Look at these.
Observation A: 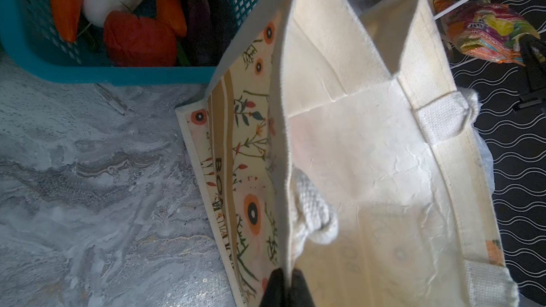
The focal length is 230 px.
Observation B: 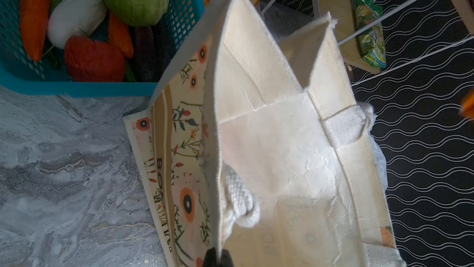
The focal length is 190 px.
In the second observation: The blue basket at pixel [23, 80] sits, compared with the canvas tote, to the left in the photo.
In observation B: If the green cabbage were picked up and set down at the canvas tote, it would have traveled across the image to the right.
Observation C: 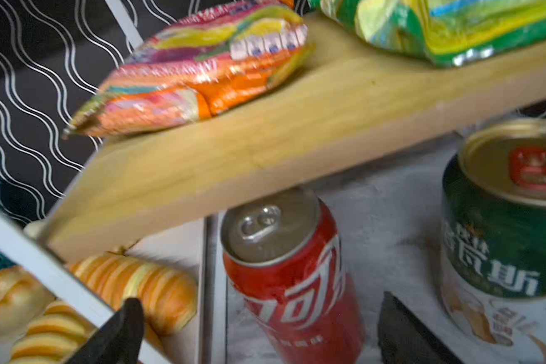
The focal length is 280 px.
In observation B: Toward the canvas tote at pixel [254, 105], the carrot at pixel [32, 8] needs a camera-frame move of 0.27 m to the right, 0.13 m down and 0.05 m back.
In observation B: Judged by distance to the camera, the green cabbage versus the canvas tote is farther.
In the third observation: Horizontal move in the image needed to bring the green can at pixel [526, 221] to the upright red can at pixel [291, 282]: left.
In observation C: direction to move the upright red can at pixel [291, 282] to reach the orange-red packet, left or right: left
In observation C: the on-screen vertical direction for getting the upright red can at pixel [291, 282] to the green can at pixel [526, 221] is up
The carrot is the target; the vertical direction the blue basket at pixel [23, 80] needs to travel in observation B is up.
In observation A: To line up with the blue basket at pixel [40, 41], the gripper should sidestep left.
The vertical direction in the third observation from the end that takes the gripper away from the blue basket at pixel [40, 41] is down.
